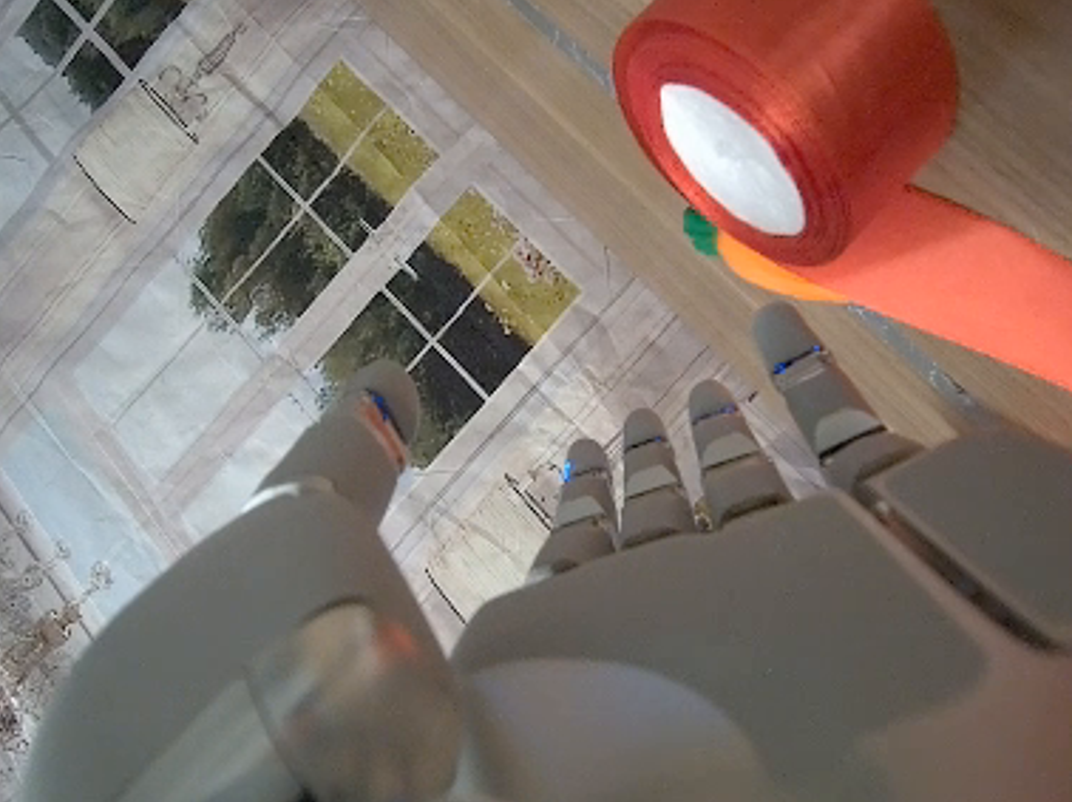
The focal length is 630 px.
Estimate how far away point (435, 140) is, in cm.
61.8
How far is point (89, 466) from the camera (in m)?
0.643
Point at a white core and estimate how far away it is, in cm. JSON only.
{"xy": [724, 148], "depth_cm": 19.5}
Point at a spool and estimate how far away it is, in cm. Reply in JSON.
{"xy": [786, 77], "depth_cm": 15.5}
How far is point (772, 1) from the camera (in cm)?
15.8
